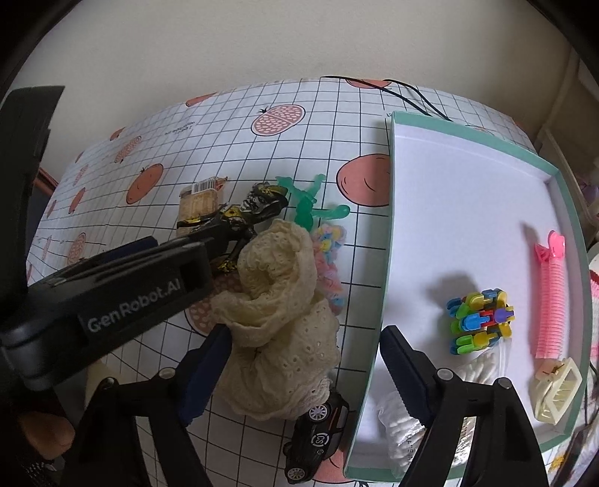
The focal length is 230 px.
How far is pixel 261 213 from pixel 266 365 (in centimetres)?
10.2

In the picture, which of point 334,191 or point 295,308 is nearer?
point 295,308

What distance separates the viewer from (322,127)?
0.729 feet

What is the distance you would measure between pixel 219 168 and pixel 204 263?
18.6 cm

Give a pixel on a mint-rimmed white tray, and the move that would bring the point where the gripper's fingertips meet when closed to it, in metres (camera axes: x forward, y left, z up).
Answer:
(415, 275), offset (0.021, -0.078, 0.029)

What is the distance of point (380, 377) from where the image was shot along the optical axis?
0.430 feet

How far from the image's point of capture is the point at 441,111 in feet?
0.698

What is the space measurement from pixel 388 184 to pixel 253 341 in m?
0.164

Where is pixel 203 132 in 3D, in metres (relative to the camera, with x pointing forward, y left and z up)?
(0.261, 0.140, 0.184)

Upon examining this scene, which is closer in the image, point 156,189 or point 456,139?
point 456,139

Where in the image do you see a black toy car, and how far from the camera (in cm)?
(318, 442), 9.9 cm

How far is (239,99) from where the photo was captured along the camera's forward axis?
0.280m

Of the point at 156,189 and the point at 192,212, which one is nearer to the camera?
the point at 192,212

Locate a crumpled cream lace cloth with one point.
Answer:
(285, 311)

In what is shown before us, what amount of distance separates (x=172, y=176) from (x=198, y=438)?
0.918ft

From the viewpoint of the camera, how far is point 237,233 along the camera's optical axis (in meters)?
0.152

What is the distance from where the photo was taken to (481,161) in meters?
0.172

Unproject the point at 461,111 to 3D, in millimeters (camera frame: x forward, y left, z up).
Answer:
(209, -219, 211)

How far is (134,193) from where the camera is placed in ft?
0.801

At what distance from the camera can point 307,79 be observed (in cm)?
26.9

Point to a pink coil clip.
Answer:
(550, 300)
